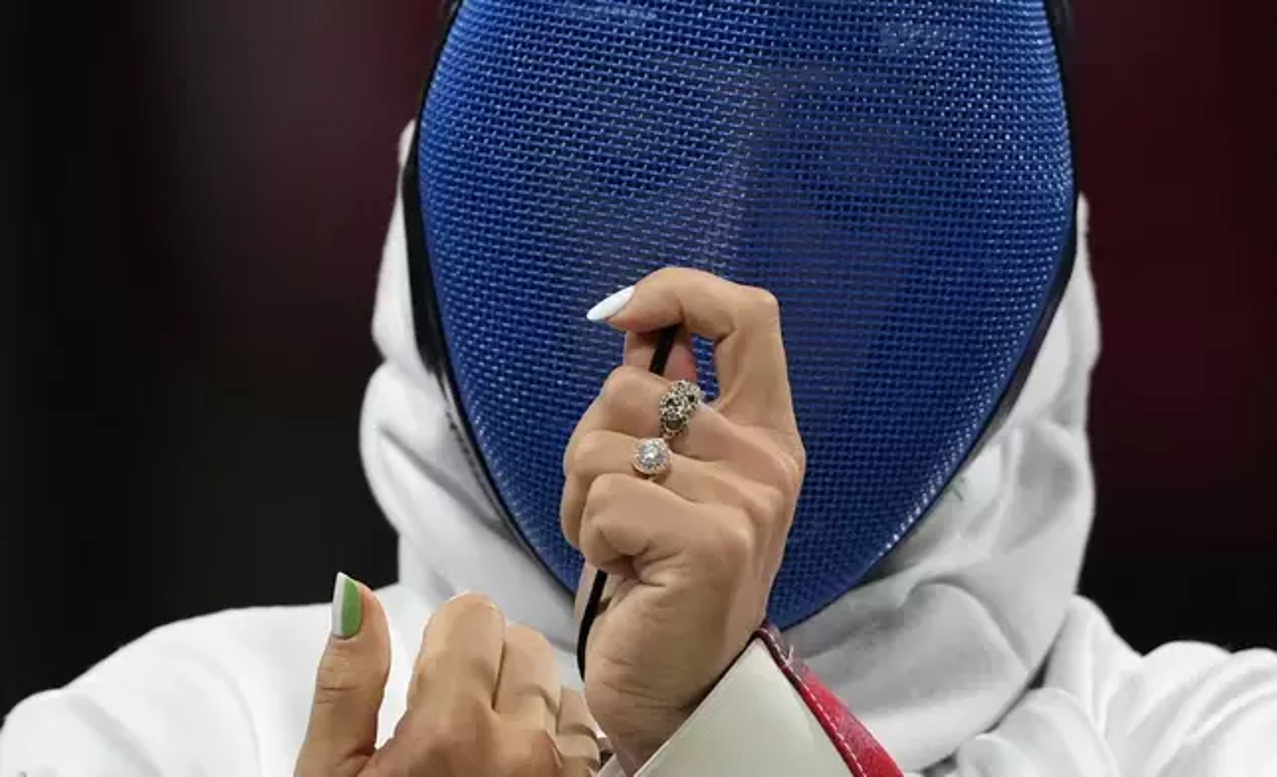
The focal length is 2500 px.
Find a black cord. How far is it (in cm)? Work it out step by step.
Location: (601, 573)
Edges: (581, 676), (669, 328)
Span in pixels = √((669 − 581)² + (676 − 328)²) = 359 px
Physical span ≈ 9.8 cm
Distance = focal length × physical span ÷ span in pixels = 2500 × 9.8 ÷ 359 = 68.2 cm
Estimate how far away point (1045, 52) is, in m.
0.871
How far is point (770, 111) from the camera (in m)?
0.814
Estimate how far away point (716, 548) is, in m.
0.653
